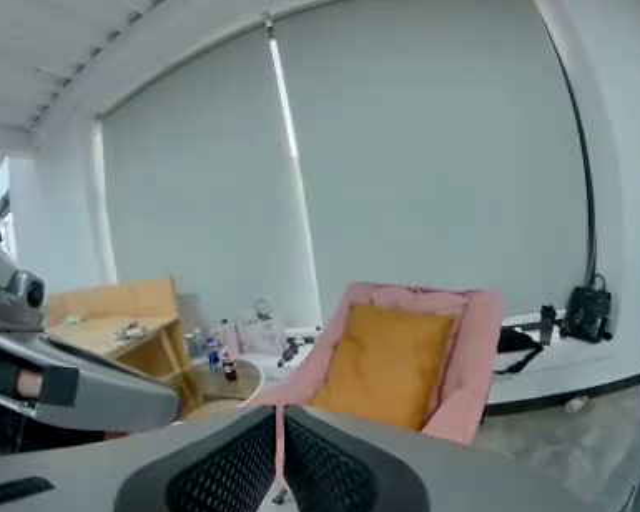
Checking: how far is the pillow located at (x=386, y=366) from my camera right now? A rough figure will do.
2 ft.
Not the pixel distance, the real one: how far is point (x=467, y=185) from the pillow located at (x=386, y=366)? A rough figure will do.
3 ft.
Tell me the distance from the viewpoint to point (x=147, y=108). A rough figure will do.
5 ft.
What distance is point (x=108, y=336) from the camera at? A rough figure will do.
4 ft.
